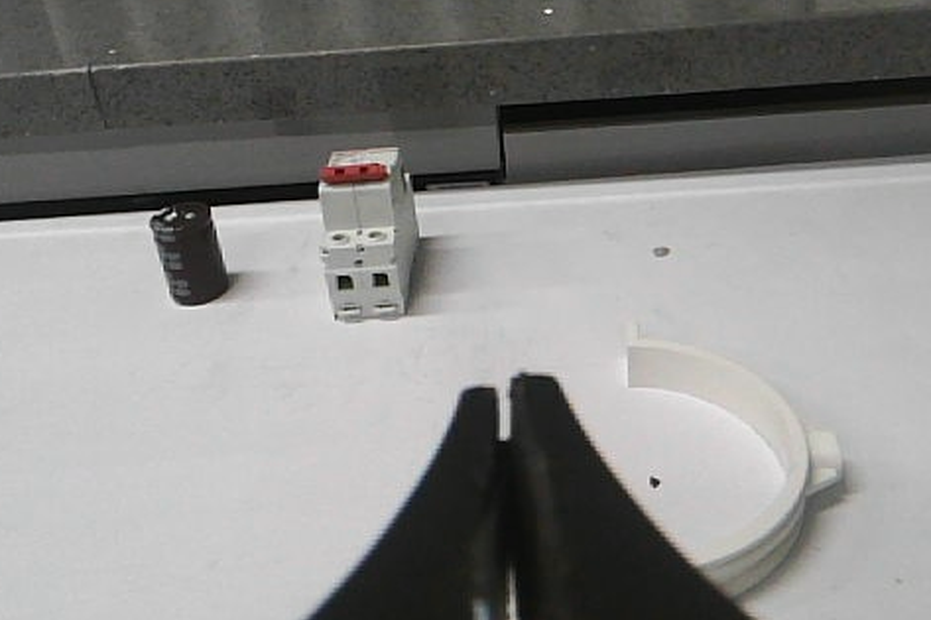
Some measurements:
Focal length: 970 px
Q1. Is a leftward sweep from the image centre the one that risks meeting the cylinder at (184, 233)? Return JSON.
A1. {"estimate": "yes"}

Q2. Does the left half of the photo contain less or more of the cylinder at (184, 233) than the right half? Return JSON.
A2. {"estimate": "more"}

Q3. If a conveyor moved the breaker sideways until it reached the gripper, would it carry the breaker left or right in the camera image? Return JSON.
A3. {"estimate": "right"}

